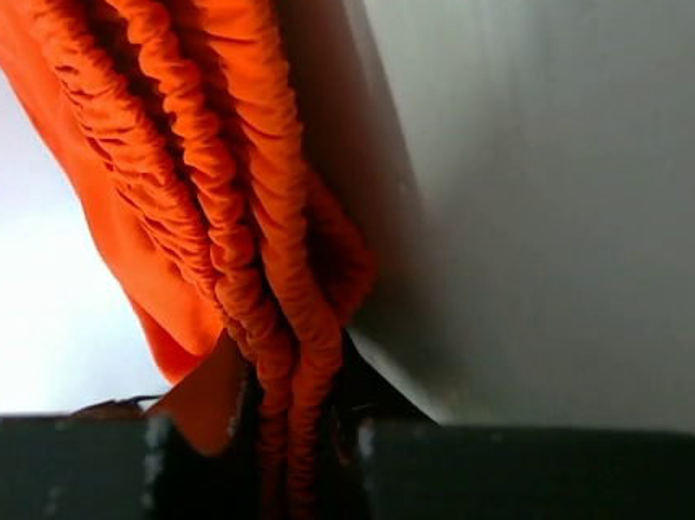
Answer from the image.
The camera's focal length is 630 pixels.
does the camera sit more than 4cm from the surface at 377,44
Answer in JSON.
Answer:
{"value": true}
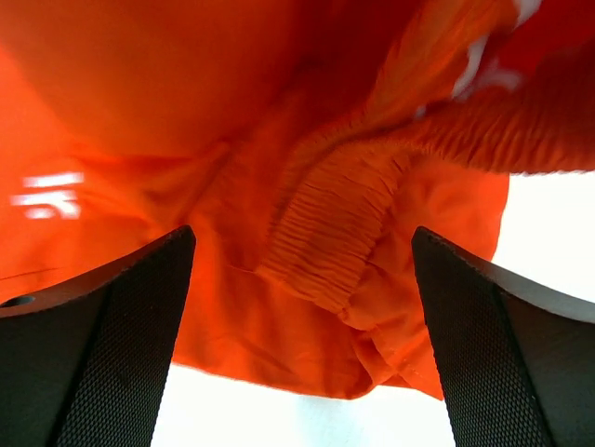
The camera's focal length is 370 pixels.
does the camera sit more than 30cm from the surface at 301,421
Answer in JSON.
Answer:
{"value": false}
